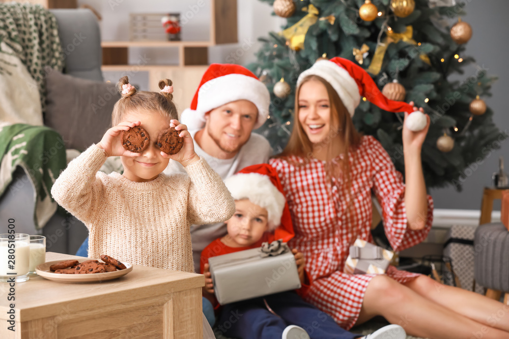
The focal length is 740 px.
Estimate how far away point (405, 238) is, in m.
2.65
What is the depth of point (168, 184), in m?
1.88
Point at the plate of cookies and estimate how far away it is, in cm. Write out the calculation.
Pixel: (84, 269)
Edge pixels: (36, 271), (132, 268)
Size in the image = √((132 − 36)² + (271 − 268)²) = 96 px
Real size ≈ 20.0 cm
Depth = focal length × real size / size in the image = 740 × 20.0 / 96 = 154.2 cm
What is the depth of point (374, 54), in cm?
292.7
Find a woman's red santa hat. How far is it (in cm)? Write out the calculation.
Pixel: (358, 88)
Edge pixels: (313, 65), (426, 123)
Size in the image = √((426 − 313)² + (123 − 65)²) = 127 px
Real size ≈ 43.8 cm
Depth = focal length × real size / size in the image = 740 × 43.8 / 127 = 255.2 cm
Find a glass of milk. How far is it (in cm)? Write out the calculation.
Pixel: (36, 252)
Edge pixels: (33, 275), (39, 235)
Size in the image = √((39 − 33)² + (275 − 235)²) = 40 px
Real size ≈ 8.8 cm
Depth = focal length × real size / size in the image = 740 × 8.8 / 40 = 162.8 cm
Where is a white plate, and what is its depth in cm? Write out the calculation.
Pixel: (80, 278)
Edge pixels: (35, 271), (132, 270)
Size in the image = √((132 − 35)² + (271 − 270)²) = 97 px
Real size ≈ 19.8 cm
Depth = focal length × real size / size in the image = 740 × 19.8 / 97 = 151.1 cm
